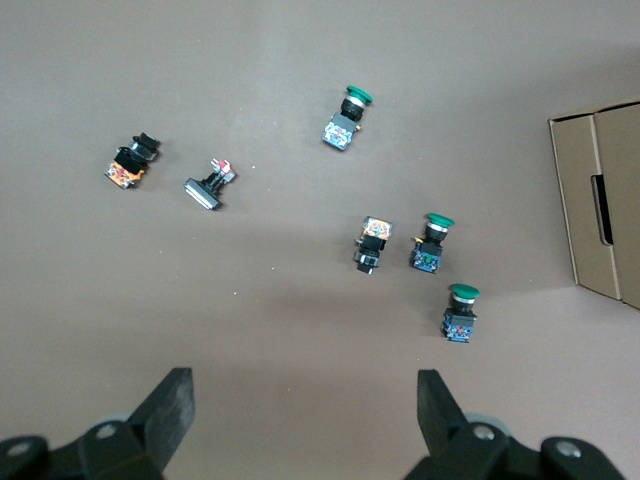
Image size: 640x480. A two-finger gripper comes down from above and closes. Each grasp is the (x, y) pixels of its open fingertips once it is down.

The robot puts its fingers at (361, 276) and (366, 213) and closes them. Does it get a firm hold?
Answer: Yes

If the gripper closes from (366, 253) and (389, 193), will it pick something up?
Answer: No

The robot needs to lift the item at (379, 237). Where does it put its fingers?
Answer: [[345, 227], [396, 251]]

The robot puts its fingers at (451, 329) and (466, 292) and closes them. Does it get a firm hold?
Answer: No

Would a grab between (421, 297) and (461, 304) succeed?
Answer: No

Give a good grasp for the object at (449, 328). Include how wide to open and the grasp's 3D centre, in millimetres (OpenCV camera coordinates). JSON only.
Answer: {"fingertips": [[438, 308], [478, 314]], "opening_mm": 59, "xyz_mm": [197, 102, 559]}

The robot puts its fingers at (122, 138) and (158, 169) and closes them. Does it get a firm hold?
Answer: Yes

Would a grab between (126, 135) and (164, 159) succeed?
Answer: Yes

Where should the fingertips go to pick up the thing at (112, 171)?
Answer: [[112, 151], [156, 174]]

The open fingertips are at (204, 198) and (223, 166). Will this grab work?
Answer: No

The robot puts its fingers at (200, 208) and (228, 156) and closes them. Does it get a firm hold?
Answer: Yes

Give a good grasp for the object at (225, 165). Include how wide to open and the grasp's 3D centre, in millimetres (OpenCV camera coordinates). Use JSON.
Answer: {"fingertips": [[193, 168], [227, 211]], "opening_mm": 74, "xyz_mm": [-153, -71, 531]}

